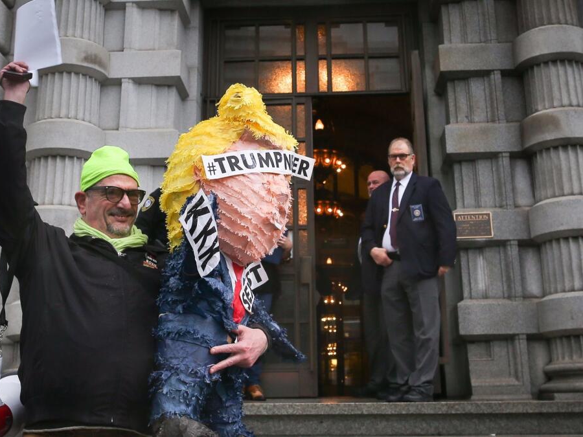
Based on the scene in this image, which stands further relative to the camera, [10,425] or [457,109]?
[457,109]

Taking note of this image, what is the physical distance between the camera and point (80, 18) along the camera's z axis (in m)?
6.90

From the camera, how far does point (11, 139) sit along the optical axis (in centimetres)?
223

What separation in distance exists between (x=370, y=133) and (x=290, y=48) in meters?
5.18

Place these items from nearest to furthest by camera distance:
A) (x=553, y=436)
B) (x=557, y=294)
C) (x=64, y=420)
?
(x=64, y=420) → (x=553, y=436) → (x=557, y=294)

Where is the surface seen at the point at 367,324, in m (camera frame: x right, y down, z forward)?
(0.78, 1.08, 7.11)

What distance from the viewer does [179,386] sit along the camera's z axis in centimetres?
209

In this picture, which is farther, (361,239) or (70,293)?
(361,239)

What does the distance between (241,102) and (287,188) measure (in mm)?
343

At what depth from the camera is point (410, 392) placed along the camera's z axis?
18.6 ft

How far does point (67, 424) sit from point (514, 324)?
16.4 feet

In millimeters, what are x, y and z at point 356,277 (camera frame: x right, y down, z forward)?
(770, 697, 8200)

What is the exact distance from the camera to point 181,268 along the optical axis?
225cm

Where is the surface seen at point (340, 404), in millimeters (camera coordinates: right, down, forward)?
(351, 1334, 4971)

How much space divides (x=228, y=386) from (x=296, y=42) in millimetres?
6424

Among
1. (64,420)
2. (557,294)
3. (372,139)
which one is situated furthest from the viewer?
(372,139)

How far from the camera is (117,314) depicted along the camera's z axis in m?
2.37

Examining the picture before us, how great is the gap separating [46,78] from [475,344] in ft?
16.0

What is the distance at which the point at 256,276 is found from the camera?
2.56 meters

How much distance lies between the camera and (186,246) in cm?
224

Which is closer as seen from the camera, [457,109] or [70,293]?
[70,293]

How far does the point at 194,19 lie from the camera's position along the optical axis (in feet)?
25.5

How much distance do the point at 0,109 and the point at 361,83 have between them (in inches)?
243
